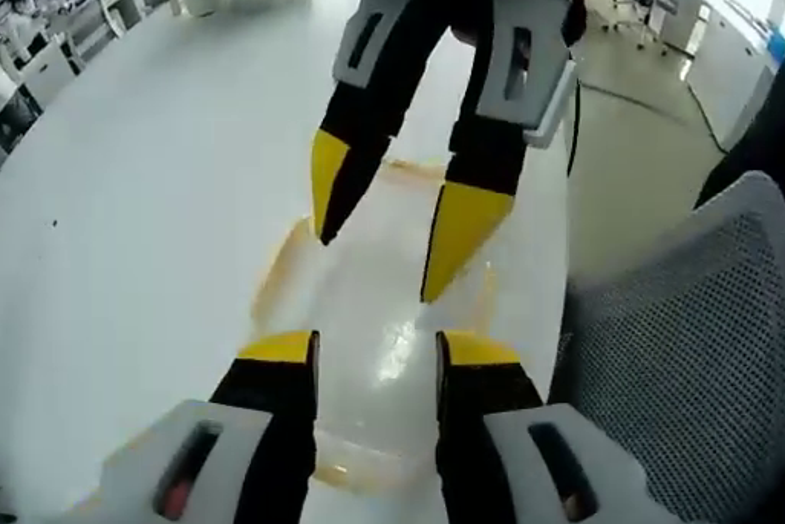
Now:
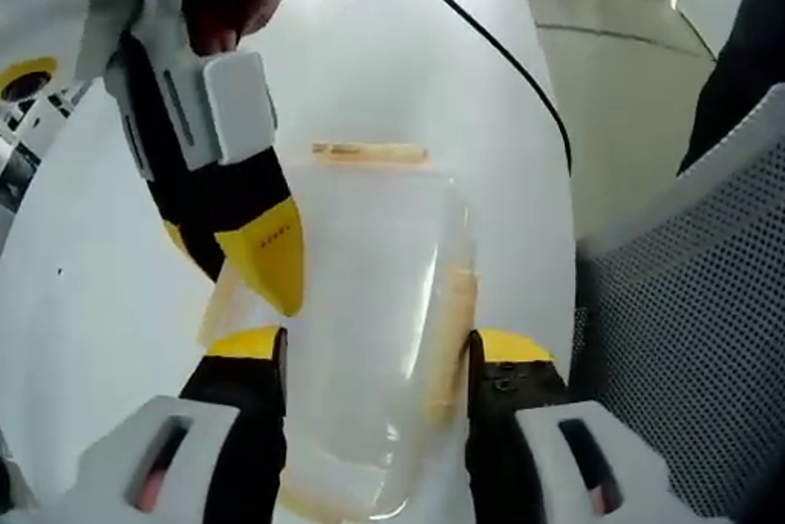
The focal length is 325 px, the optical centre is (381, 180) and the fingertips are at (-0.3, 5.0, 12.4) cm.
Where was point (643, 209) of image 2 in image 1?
[627, 255]
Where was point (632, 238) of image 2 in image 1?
[616, 276]
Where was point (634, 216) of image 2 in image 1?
[618, 261]
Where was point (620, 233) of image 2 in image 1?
[605, 273]
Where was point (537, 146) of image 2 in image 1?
[549, 189]
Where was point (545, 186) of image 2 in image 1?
[548, 225]
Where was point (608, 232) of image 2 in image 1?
[595, 271]
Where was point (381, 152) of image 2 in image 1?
[432, 170]
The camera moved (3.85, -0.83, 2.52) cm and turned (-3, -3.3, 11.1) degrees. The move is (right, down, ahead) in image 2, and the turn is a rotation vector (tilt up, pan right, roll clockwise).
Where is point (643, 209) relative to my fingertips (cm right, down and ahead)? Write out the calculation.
In image 1: (627, 255)
Lens distortion: too large to triangulate
Depth by eye: about 13.6 cm
Right of the camera: about 14.5 cm
Down from the camera: about 1.6 cm
Offset = (right, down, depth) - fingertips = (14.5, 1.6, 13.6) - (-0.3, 5.0, 12.4) = (14.8, -3.4, 1.2) cm
Is that point where the fingertips would close? no
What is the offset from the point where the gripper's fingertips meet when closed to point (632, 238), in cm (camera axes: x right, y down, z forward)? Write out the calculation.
In image 1: (616, 276)
Lens distortion: large, but it mostly cancels out here
With the camera's turn undone = (616, 276) rotated by (3, 3.3, -11.1) degrees = (656, 212)
Disparity in y = 212 - 238 = -26 px
Pixels from centre = 212 - 180 = 32 px
Depth = (focal length * move down - pixels from centre * move ahead) / disparity = (325 * (-0.83) - 32 * 2.52) / (-26) = (-269.75 - 80.64) / (-26) = -350.39 / (-26) = 13.5 cm
Right of the camera: about 13.6 cm
Down from the camera: about 3.1 cm
Offset = (right, down, depth) - fingertips = (13.6, 3.1, 13.5) - (-0.3, 5.0, 12.4) = (13.9, -1.9, 1.1) cm
Is that point where the fingertips would close? no
